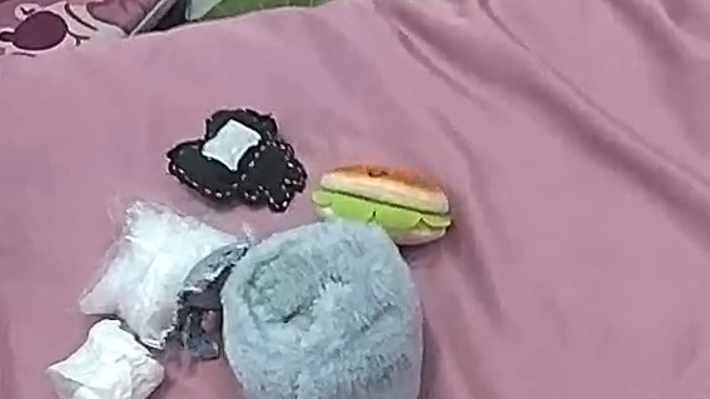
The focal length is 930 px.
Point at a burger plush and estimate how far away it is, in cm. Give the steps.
Location: (382, 203)
Endpoints: (321, 176), (451, 227)
Size in pixels = sqrt((451 - 321)**2 + (227 - 176)**2) = 140 px
Physical size ~ 6.1 cm
Distance from the camera = focal length * physical size / size in pixels = 930 * 6.1 / 140 = 40.5 cm
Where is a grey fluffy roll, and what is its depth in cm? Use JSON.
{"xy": [323, 357], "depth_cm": 32.7}
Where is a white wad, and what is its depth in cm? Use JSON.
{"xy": [110, 372], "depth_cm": 38.9}
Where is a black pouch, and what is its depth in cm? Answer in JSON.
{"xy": [238, 163], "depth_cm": 45.4}
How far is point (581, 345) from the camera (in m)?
0.354
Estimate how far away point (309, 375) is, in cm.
32.8
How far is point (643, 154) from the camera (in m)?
0.385
